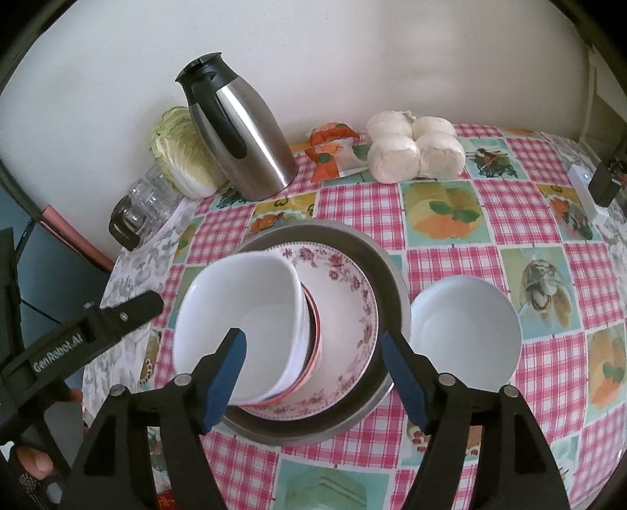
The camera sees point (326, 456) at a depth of nineteen centimetres.
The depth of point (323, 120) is forty-five centimetres.
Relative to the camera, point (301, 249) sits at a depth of twenty-six centimetres.
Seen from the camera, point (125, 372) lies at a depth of thirty-three centimetres.
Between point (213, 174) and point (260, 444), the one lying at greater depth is point (213, 174).
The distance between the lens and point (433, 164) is twenty-eight centimetres.
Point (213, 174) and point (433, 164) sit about thirty-nine centimetres from each other.
